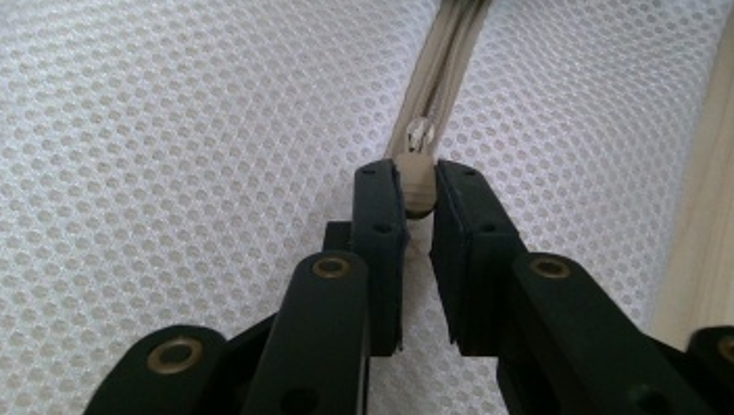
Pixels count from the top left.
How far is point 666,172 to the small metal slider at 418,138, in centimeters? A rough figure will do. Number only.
8
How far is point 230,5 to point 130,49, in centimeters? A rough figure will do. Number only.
3
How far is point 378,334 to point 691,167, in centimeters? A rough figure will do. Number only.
12
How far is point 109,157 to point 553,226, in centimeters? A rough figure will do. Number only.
12
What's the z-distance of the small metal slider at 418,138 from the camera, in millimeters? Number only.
127
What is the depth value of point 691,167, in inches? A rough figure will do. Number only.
5
